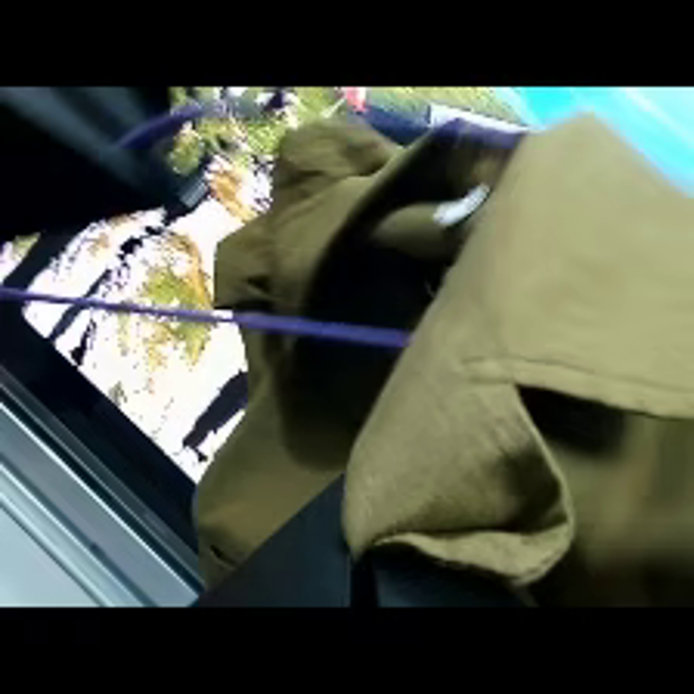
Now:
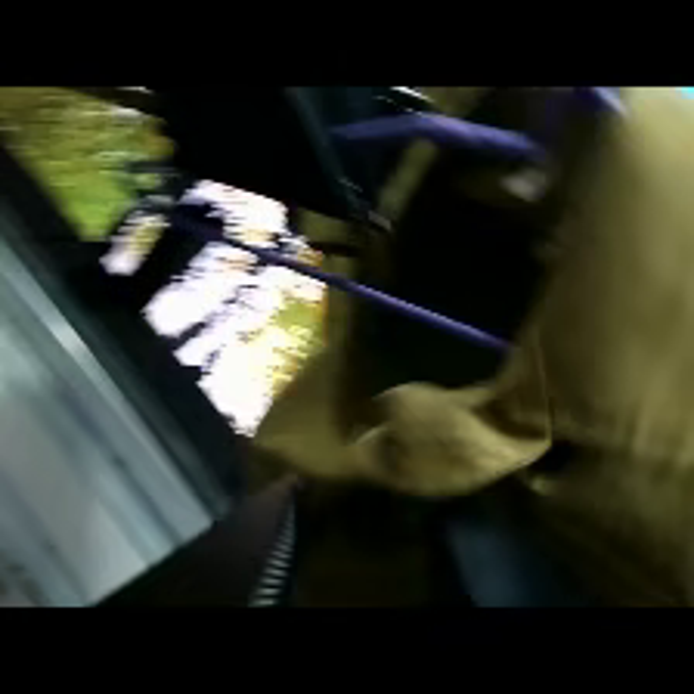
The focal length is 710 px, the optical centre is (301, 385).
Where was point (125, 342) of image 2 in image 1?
[73, 420]
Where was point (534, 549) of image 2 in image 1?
on the gripper
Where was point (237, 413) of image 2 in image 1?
[194, 467]
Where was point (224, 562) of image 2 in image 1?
on the gripper
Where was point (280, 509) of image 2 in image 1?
on the gripper
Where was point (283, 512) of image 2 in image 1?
on the gripper
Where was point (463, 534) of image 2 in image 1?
on the gripper
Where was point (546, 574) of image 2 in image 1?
on the gripper
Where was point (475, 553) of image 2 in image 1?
on the gripper
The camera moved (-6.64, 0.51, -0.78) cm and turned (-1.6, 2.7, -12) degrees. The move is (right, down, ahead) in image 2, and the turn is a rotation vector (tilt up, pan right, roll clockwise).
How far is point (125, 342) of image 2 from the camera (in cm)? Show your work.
Same point in image 1: (73, 420)
Lens distortion: small
With the camera's turn undone = (73, 420) rotated by (1.6, -2.7, 12) degrees = (35, 348)
Disparity in x = 35 - 125 = -90 px
Pixels from centre = 35 - 301 = -266 px
Depth = (focal length * move right - pixels from centre * move ahead) / disparity = (710 * (-6.64) - (-266) * (-0.78)) / (-90) = (-4714.4 - 207.48) / (-90) = -4921.88 / (-90) = 54.7 cm
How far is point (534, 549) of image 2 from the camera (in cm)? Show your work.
Same point in image 1: it moves with the camera, so can't triangulate
Depth ≈ 12.3 cm
